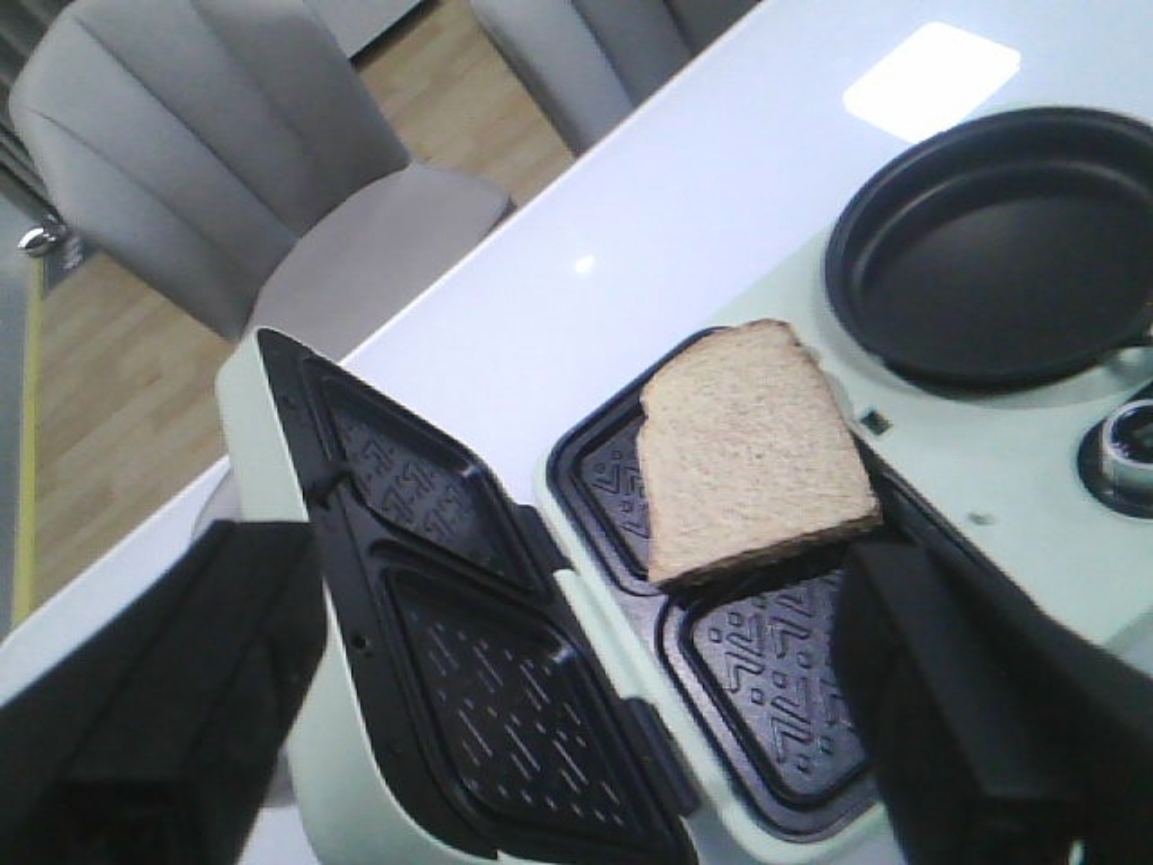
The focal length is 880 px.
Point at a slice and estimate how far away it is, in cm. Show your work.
Position in the image: (750, 464)
Endpoints: (644, 479), (841, 415)
Size in the image = √((841 − 644)² + (479 − 415)²) = 207 px
Real size ≈ 10.1 cm
Depth = focal length × real size / size in the image = 880 × 10.1 / 207 = 42.9 cm
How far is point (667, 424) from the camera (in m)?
0.462
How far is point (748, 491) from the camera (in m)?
0.411
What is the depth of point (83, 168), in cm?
130.8
